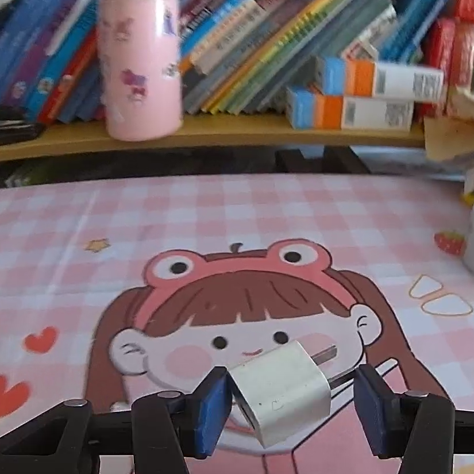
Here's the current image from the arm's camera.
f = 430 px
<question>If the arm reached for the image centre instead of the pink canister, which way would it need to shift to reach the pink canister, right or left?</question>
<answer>left</answer>
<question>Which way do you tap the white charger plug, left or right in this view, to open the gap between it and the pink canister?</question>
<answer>right</answer>
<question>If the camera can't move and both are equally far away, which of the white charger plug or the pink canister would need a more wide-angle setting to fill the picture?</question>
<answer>the pink canister</answer>
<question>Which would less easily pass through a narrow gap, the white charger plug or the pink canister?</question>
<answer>the pink canister</answer>
